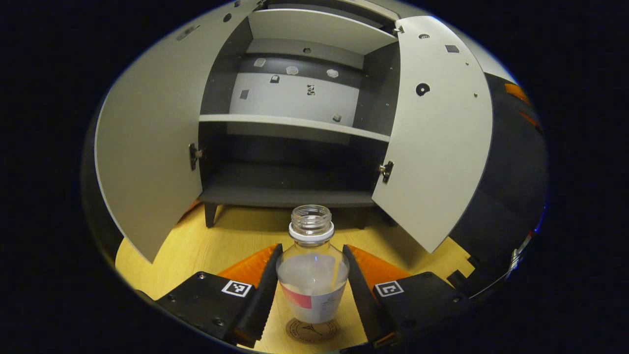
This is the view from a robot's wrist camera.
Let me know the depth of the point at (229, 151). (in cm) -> Approx. 49.7 centimeters
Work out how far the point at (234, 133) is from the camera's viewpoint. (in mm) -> Approx. 477 millimeters
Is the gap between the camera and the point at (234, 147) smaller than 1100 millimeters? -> Yes
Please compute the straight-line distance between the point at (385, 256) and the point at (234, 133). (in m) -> Approx. 0.652 meters
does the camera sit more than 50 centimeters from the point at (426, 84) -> No
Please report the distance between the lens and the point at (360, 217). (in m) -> Approx. 0.462 meters
